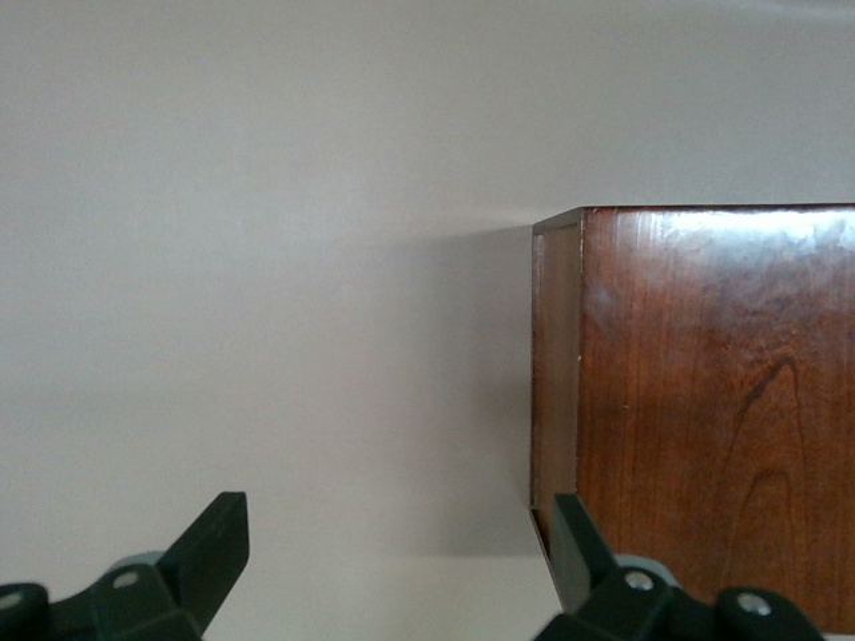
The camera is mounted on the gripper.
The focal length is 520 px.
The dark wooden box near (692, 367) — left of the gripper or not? No.
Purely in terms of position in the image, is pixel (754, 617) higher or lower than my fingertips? Lower.
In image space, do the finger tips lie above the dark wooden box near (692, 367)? No.
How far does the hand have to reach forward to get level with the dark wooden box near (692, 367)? 231mm.
